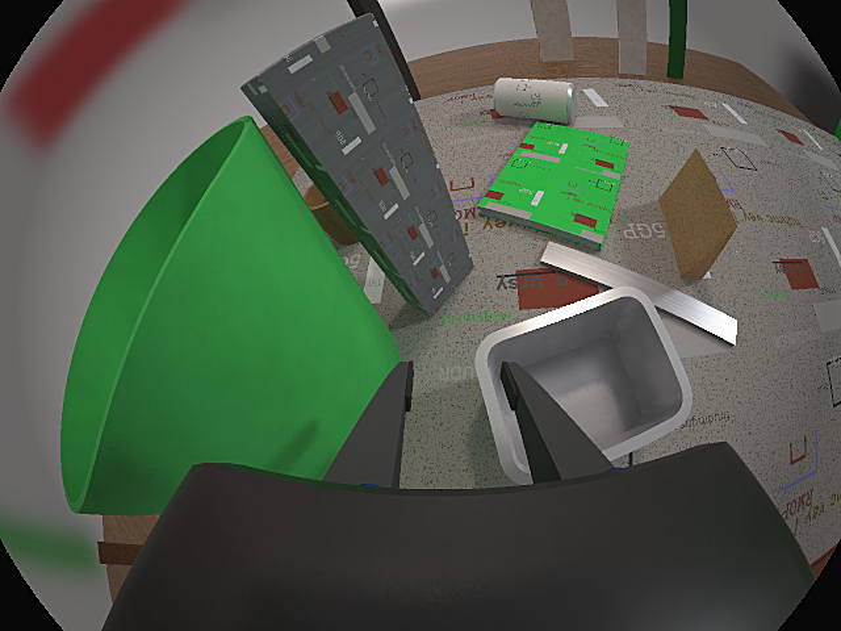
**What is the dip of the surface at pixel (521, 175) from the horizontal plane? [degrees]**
0

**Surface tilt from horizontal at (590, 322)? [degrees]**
90

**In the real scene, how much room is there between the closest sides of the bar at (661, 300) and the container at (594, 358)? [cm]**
4

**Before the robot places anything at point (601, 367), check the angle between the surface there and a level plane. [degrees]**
0

